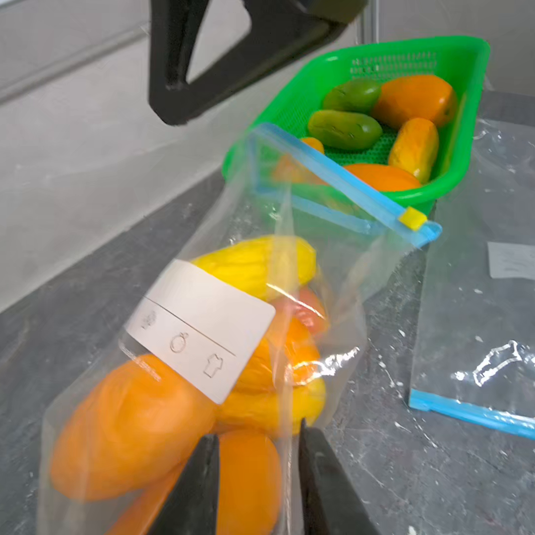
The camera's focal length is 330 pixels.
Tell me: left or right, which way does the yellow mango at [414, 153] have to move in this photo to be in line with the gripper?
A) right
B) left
B

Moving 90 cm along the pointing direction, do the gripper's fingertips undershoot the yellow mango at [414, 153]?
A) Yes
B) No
B

